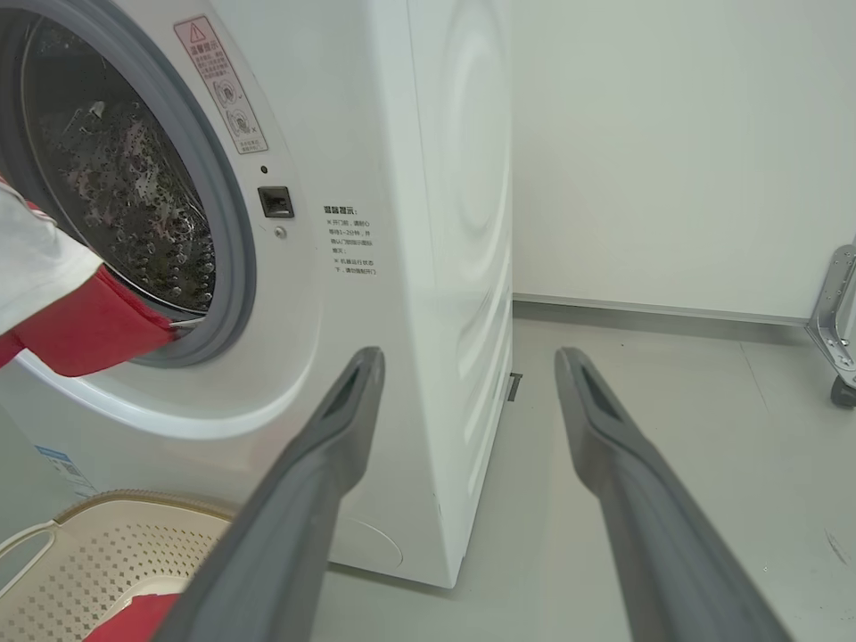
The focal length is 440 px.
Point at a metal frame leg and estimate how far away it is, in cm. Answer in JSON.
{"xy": [854, 382], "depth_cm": 71.4}
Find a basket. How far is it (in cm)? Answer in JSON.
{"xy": [133, 538], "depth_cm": 54.2}
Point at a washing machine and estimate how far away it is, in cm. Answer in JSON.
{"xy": [256, 141], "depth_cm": 28.7}
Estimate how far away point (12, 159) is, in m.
0.419
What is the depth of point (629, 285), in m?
0.904
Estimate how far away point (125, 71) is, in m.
0.279
